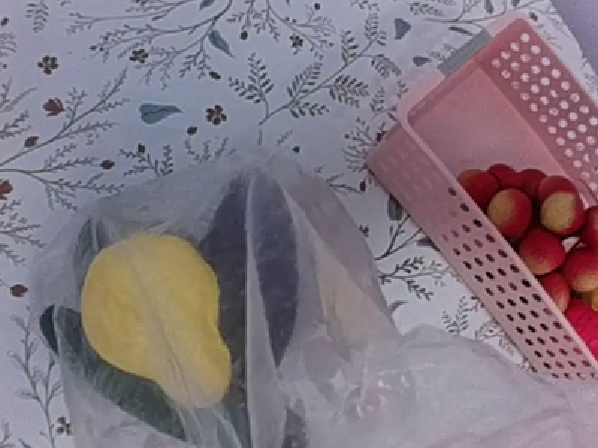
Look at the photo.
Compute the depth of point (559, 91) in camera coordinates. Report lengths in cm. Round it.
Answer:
44 centimeters
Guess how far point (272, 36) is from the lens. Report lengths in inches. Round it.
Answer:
17 inches
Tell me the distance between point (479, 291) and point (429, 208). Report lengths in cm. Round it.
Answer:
9 centimeters
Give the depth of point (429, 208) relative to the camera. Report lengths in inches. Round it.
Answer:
15 inches
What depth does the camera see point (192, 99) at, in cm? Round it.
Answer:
39 centimeters
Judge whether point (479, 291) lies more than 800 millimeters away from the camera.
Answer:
Nope
